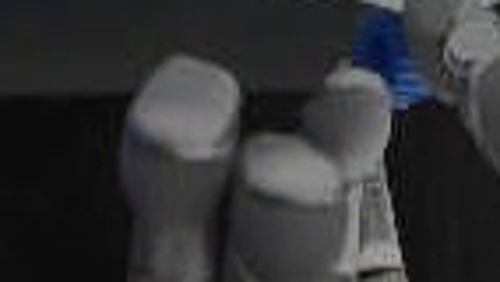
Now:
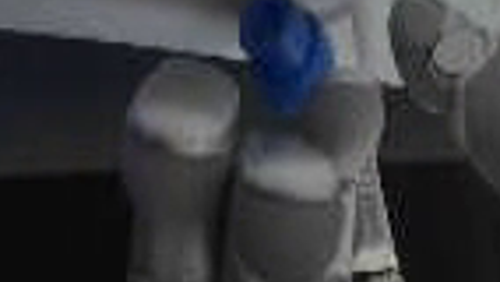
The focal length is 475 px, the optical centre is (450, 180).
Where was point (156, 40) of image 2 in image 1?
out of view
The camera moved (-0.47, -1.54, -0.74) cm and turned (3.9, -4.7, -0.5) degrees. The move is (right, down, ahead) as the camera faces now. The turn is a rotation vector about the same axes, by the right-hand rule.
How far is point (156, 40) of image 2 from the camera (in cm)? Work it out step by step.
Match in image 1: out of view, so can't triangulate
Depth by eye ~ 11.2 cm
